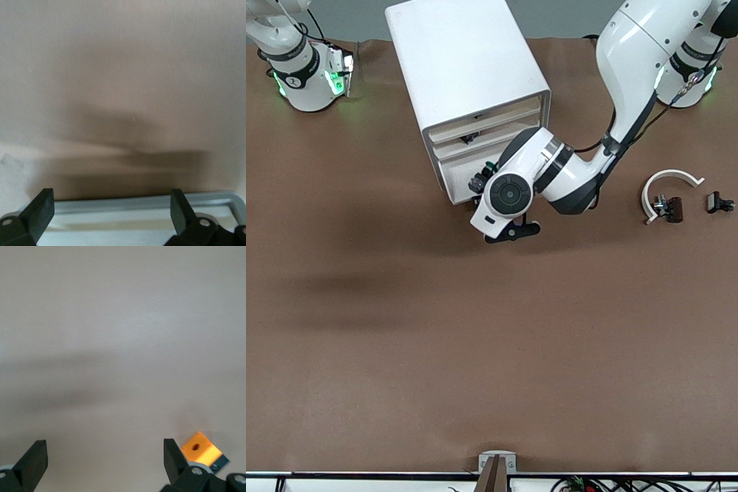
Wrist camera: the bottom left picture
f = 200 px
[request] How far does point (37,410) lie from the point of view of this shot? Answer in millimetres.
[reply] Somewhere near 495 millimetres.
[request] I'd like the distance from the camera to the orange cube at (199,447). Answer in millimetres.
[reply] Close to 492 millimetres.
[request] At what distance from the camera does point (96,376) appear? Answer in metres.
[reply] I'd estimate 0.494 metres.
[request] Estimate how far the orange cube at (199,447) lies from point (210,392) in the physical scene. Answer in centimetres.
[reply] approx 14.2 centimetres
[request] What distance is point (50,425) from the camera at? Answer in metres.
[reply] I'd say 0.503 metres.
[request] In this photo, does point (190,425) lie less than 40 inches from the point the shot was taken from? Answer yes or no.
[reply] Yes
